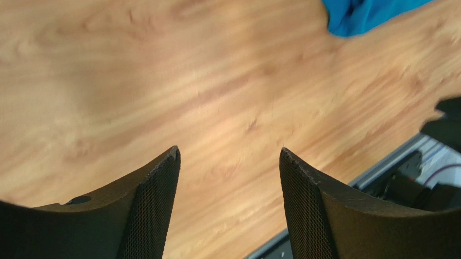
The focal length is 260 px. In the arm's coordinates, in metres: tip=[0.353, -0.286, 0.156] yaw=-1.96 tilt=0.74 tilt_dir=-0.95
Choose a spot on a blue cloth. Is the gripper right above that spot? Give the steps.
Blue cloth: pixel (363, 0)
Going straight down, the gripper lands at: (170, 105)
Offset right in the image ≈ 0.234 m
Offset up in the image ≈ 0.123 m
Image right, in the arm's axes = (cos(yaw), sin(yaw)) = (cos(-1.96), sin(-1.96)) = (-0.379, -0.925)
Image up, in the arm's axes = (-sin(yaw), cos(yaw)) = (0.925, -0.379)
Move = offset right × image right + offset up × image up = 0.234 × (-0.379, -0.925) + 0.123 × (0.925, -0.379) = (0.025, -0.263) m
Goal = tip + move = (0.353, -0.286) + (0.025, -0.263) = (0.378, -0.549) m
Distance to move = √(0.025² + (-0.263)²) = 0.264 m
Lined up (within 0.02 m)? 0.264 ≥ 0.02, so no
